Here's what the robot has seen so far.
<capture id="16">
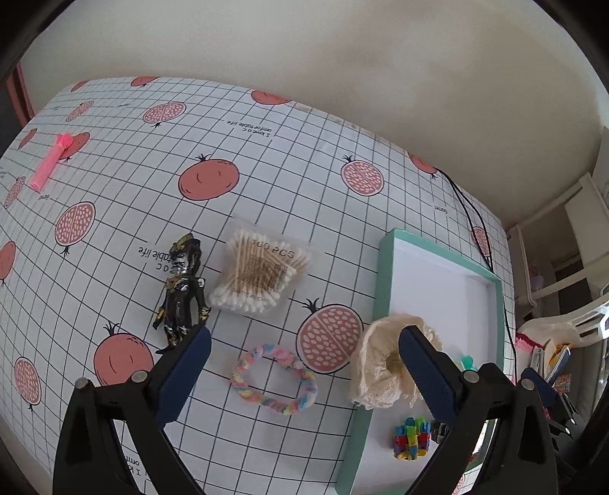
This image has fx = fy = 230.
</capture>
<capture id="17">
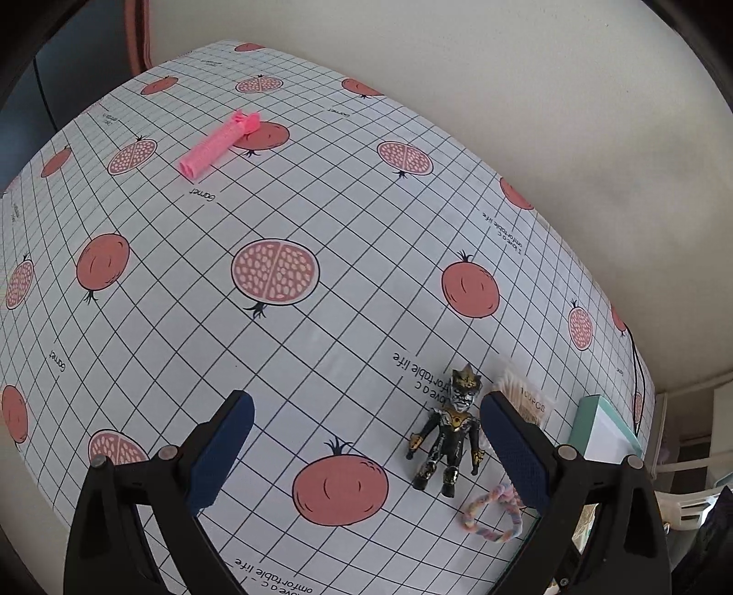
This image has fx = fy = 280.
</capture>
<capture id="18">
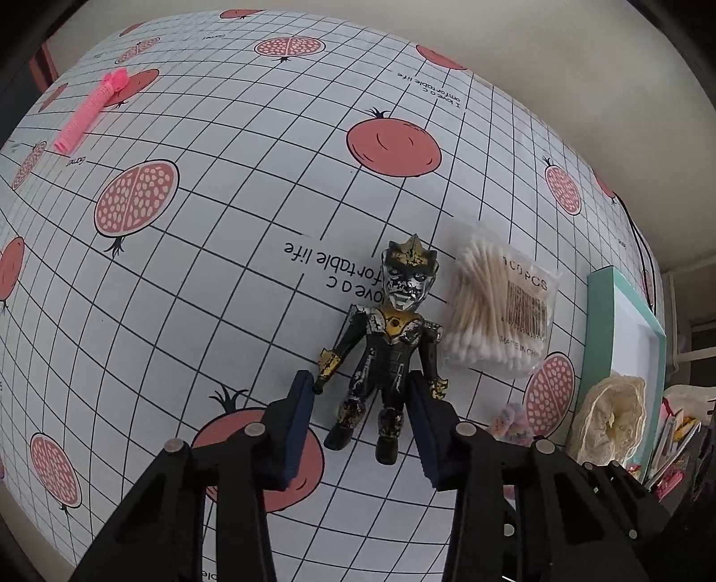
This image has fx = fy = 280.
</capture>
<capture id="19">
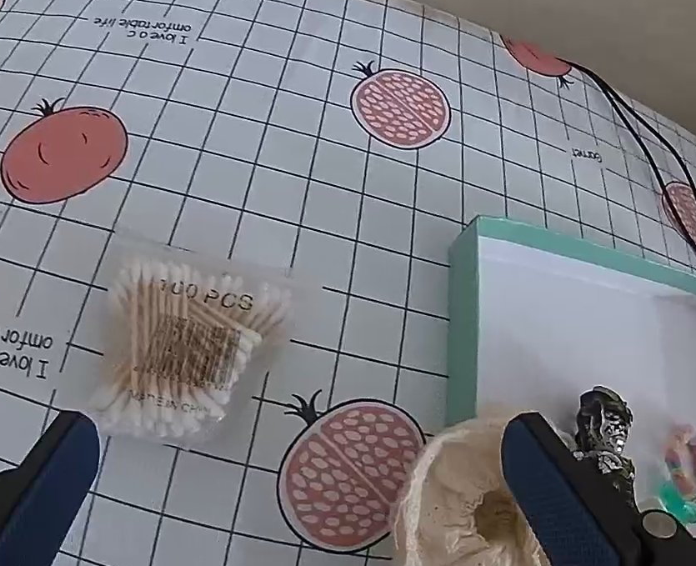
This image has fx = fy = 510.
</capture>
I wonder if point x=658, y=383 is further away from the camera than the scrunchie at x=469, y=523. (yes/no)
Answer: Yes.
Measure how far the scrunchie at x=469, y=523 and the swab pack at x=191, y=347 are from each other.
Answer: I get 12.3 centimetres.
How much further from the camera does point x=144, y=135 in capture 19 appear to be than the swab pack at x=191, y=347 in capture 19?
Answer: Around 6.6 centimetres deeper.
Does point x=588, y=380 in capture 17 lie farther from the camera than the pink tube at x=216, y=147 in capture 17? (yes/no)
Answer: Yes.
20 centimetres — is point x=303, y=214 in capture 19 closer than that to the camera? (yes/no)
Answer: No.
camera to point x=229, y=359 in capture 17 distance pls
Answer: The depth is 18.8 centimetres.
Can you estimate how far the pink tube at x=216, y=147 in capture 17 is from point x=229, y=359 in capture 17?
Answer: Close to 21.3 centimetres.
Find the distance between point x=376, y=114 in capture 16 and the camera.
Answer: The depth is 36.5 centimetres.
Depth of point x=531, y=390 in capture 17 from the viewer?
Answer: It's about 22.3 centimetres away.
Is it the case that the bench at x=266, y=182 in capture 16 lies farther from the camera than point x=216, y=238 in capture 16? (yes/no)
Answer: Yes.
